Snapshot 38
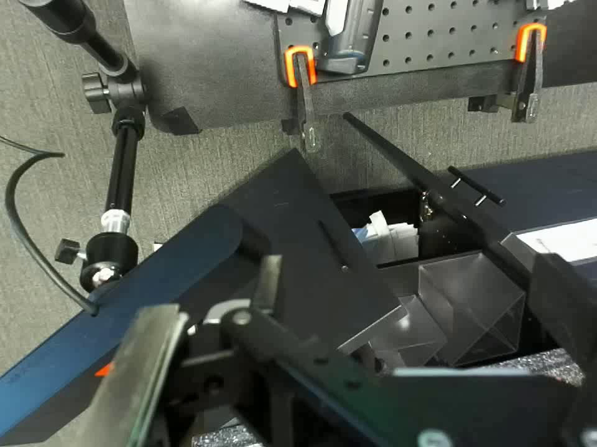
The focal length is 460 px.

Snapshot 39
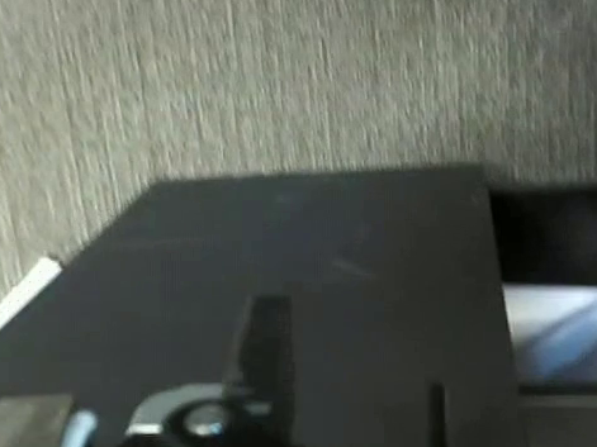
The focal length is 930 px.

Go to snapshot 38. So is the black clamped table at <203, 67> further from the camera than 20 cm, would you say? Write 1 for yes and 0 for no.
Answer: 1
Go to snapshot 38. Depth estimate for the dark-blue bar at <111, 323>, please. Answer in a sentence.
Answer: I'd estimate 23.2 cm.
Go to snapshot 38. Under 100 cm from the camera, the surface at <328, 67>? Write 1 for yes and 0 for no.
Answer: 1
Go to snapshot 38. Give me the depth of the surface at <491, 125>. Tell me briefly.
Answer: About 143.8 cm.
